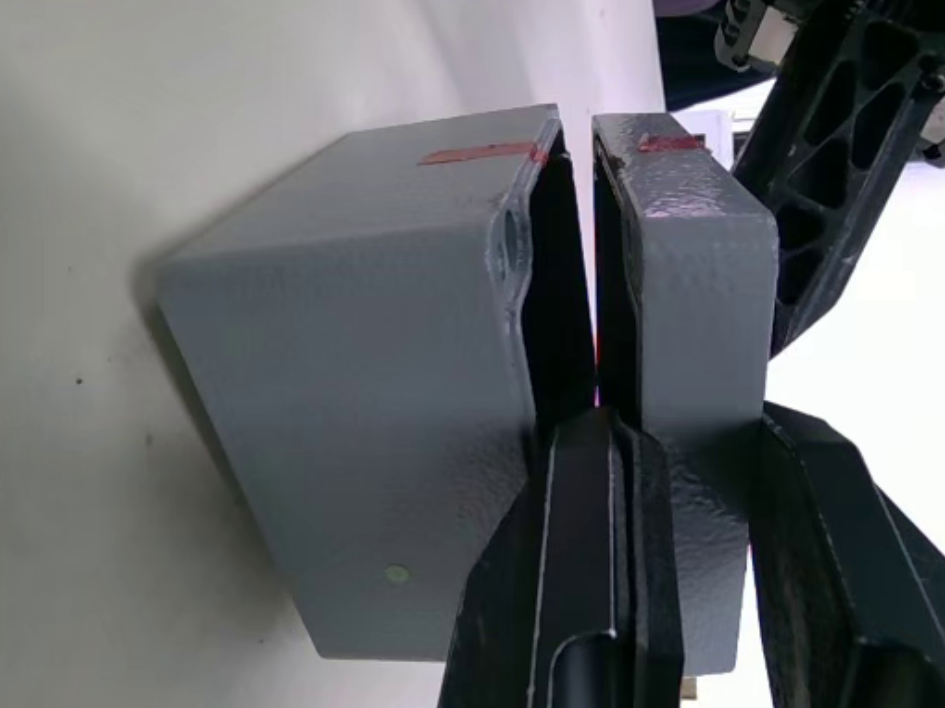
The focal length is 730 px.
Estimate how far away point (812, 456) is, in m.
0.08
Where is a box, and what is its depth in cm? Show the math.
Location: (367, 388)
Edge pixels: (183, 361), (530, 390)
Size in pixels = √((530 - 183)² + (390 - 361)²) = 348 px
Physical size ≈ 4.2 cm
Distance from the camera = focal length · physical size / size in pixels = 730 · 4.2 / 348 = 8.8 cm
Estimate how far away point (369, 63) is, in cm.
13.9
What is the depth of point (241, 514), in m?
0.10
